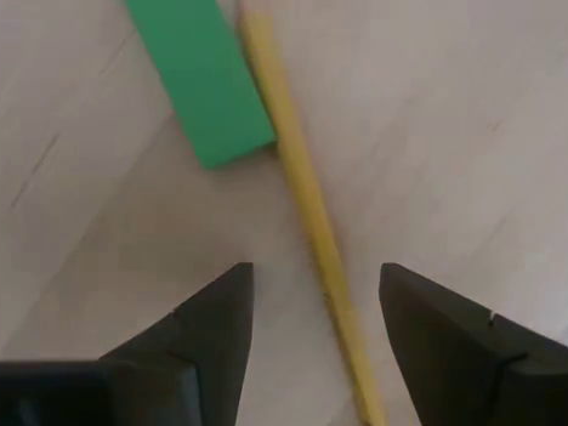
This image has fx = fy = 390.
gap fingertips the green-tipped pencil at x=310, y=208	2.1 cm
